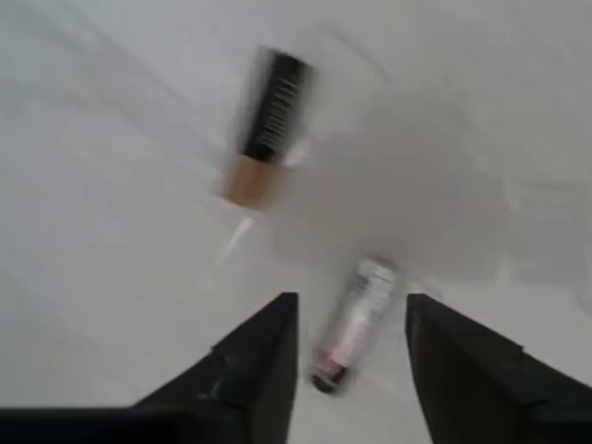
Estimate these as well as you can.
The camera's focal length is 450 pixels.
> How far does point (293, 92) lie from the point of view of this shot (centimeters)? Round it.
14 cm.
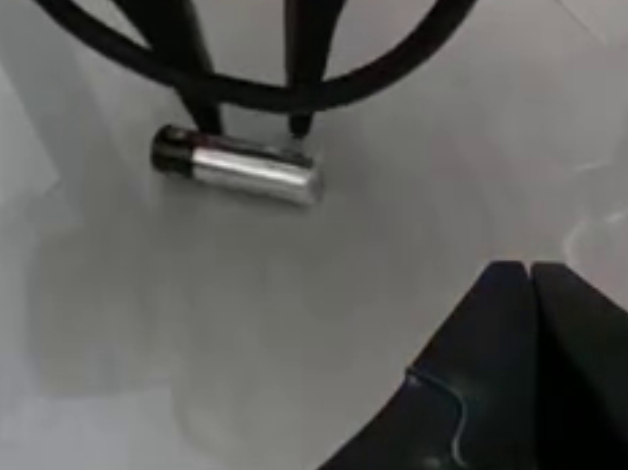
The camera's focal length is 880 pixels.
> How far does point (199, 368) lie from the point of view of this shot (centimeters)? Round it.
22 cm.
